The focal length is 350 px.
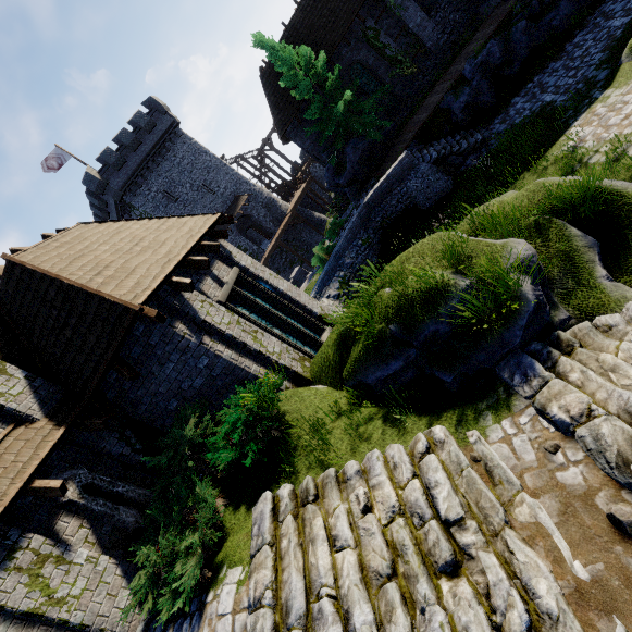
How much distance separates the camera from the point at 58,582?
17.9 feet

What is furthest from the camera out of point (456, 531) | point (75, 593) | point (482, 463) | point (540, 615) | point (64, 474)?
point (64, 474)

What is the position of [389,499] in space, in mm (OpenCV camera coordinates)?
(994, 2488, 4632)

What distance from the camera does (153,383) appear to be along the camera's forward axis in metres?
8.02

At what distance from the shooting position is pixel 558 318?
5.86 meters

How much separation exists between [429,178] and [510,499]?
15.5 metres

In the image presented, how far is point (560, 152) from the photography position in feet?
36.9

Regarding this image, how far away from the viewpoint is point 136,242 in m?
9.52

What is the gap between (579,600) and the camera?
3171 millimetres

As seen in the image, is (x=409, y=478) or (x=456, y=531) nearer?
(x=456, y=531)

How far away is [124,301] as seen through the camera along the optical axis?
6502 millimetres

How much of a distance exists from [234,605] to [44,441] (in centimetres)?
497

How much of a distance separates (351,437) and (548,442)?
301 centimetres

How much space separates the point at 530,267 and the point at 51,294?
30.9ft

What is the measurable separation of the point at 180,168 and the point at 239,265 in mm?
30015

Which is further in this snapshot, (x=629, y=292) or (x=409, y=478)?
(x=629, y=292)

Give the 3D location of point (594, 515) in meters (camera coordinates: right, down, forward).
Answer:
(2.85, 2.05, 3.55)

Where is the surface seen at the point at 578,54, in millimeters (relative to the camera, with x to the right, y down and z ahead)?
(10025, -9972, 13840)

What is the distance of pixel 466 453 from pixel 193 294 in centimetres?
663

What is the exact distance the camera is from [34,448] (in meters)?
6.46

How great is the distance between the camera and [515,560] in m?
3.59

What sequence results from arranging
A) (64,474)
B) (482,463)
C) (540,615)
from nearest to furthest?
(540,615) < (482,463) < (64,474)
